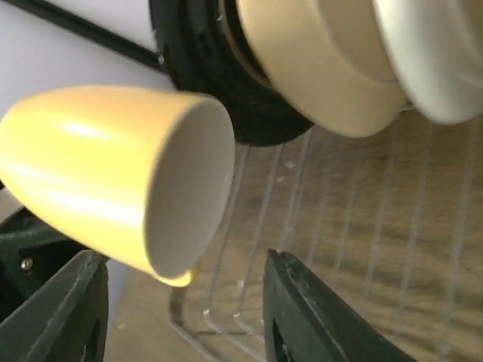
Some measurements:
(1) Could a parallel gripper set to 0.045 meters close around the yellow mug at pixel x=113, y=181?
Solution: No
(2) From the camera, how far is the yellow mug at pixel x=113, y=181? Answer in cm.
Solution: From the viewpoint of this photo, the yellow mug at pixel x=113, y=181 is 16.6 centimeters away.
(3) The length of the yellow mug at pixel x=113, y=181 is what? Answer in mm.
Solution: The longest visible dimension of the yellow mug at pixel x=113, y=181 is 114 millimeters.
